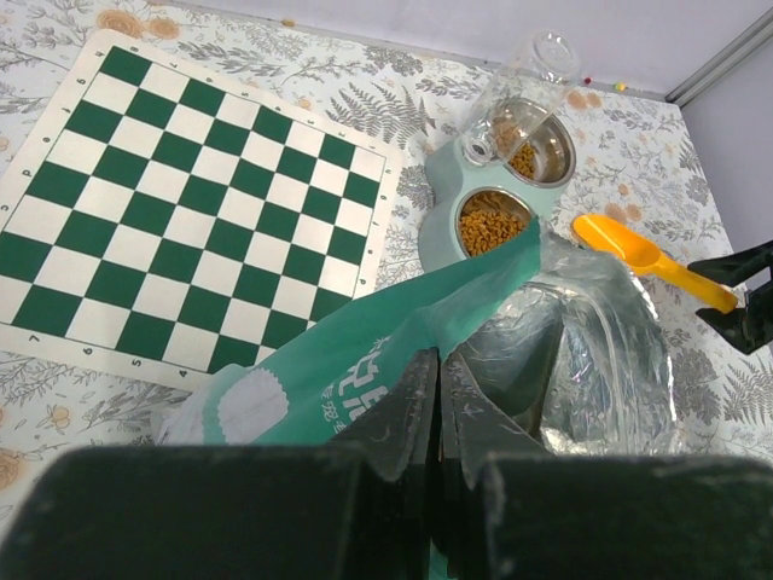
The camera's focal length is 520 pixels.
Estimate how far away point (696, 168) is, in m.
0.892
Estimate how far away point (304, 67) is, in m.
0.614
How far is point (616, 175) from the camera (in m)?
0.794
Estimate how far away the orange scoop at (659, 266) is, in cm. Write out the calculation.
Real span ≈ 22.8 cm
Endpoints: (576, 218), (731, 309)
Apparent span = √((731 − 576)² + (309 − 218)²) = 180 px
Depth = focal length × real span / apparent span = 520 × 22.8 / 180 = 65.9 cm
